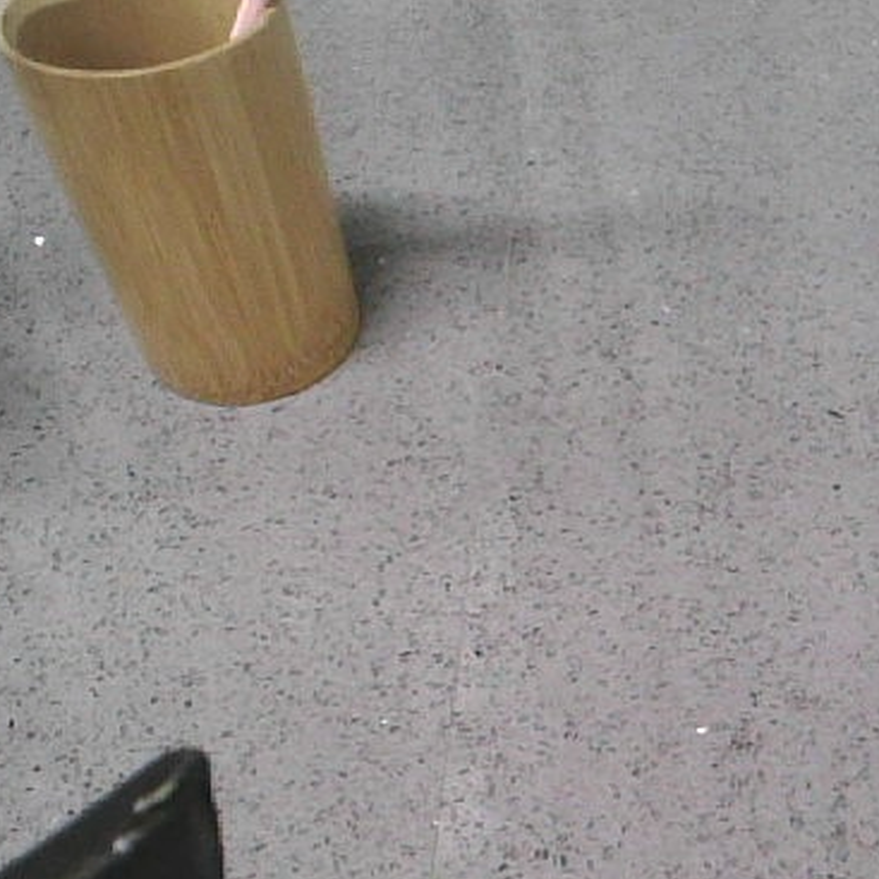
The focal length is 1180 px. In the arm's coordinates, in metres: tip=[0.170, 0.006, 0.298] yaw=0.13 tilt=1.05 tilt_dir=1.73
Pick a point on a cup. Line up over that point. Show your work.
Cup: at (176, 128)
Where the gripper would land: below the image
Gap right in the image: about -0.129 m
Gap up in the image: about 0.243 m
Image right, in the arm's axes = (cos(yaw), sin(yaw)) = (cos(0.13), sin(0.13)) = (0.992, 0.130)
Image up, in the arm's axes = (-sin(yaw), cos(yaw)) = (-0.130, 0.992)
Move = gap right * image right + gap up * image up = -0.129 * (0.992, 0.130) + 0.243 * (-0.130, 0.992) = (-0.160, 0.224) m
New position = tip + move = (0.170, 0.006) + (-0.160, 0.224) = (0.010, 0.230) m
Distance to move = sqrt((-0.160)^2 + 0.224^2) = 0.275 m
Lined up to begin with (within 0.02 m)? 0.275 >= 0.02, so no
